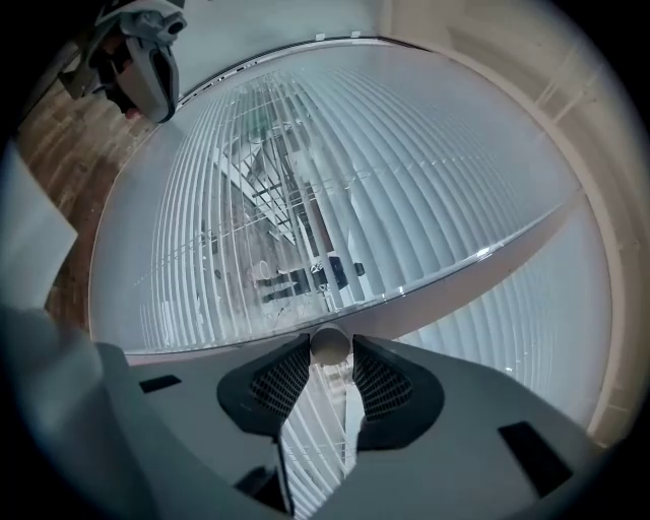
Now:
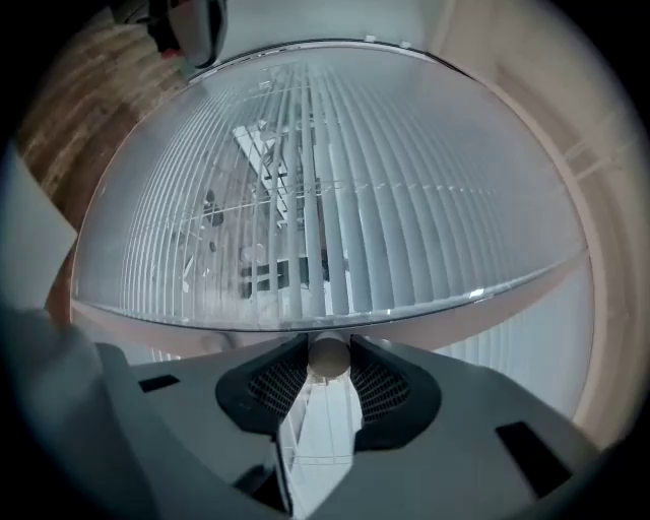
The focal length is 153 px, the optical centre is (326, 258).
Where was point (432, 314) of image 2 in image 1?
[441, 282]
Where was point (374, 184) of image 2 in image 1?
[360, 176]
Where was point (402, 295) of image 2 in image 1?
[410, 271]
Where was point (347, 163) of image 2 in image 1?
[331, 161]
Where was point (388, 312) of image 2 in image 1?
[400, 289]
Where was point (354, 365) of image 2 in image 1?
on the gripper
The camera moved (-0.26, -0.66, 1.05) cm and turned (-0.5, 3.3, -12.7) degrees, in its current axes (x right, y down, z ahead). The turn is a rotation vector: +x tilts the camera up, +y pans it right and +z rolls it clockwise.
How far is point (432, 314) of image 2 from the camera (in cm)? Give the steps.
In image 1: (441, 282)
Lens distortion: too large to triangulate
Depth by eye ≈ 11.7 cm
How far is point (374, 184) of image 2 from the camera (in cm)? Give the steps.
In image 1: (360, 176)
Lens distortion: too large to triangulate
Depth by eye ≈ 16.3 cm
